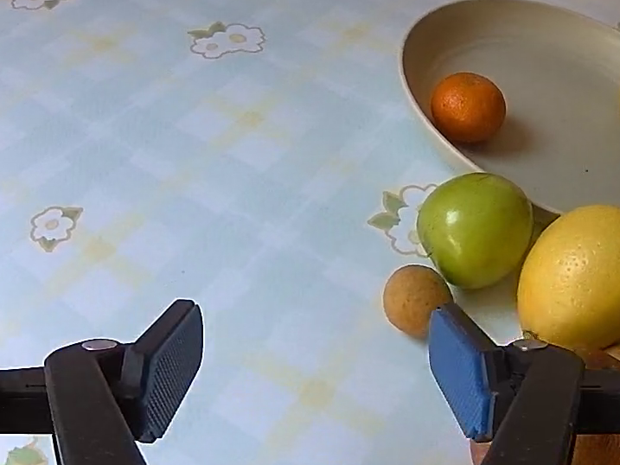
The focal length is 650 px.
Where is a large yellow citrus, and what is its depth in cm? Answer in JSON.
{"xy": [591, 277], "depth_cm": 21.7}
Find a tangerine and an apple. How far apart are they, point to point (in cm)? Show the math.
Tangerine: pixel (466, 105), depth ≈ 30.8 cm
Apple: pixel (476, 219), depth ≈ 24.1 cm
Difference in the image plane ≈ 5.0 cm
Depth difference = 30.8 − 24.1 = 6.7 cm
Straight-line distance = √(difference in the image plane² + depth difference²) = √(5.0² + 6.7²) = 8.4 cm
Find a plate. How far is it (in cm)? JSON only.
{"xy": [558, 66], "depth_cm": 38.5}
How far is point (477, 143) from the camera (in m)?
0.324
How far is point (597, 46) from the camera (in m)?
0.389
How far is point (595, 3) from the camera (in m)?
0.480
